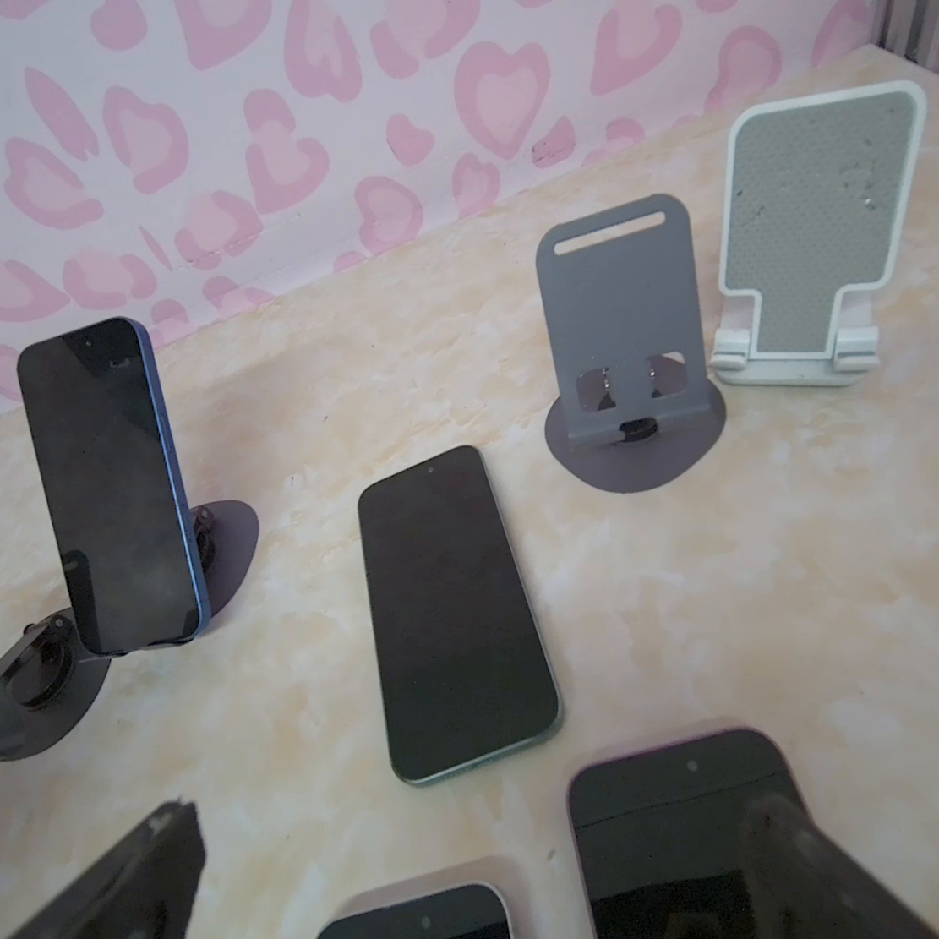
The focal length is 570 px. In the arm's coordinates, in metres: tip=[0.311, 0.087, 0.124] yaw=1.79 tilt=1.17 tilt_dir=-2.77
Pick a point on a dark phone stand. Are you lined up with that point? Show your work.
Dark phone stand: pixel (637, 413)
Going straight down, the gripper lands at: (583, 912)
Offset right in the image ≈ 0.051 m
Offset up in the image ≈ 0.158 m
Image right, in the arm's axes = (cos(yaw), sin(yaw)) = (cos(1.79), sin(1.79)) = (-0.217, 0.976)
Image up, in the arm's axes = (-sin(yaw), cos(yaw)) = (-0.976, -0.217)
Move = offset right × image right + offset up × image up = 0.051 × (-0.217, 0.976) + 0.158 × (-0.976, -0.217) = (-0.165, 0.015) m
Target = tip + move = (0.311, 0.087) + (-0.165, 0.015) = (0.146, 0.102) m
Distance to move = √((-0.165)² + 0.015²) = 0.166 m
Lined up (within 0.02 m)? 0.166 ≥ 0.02, so no
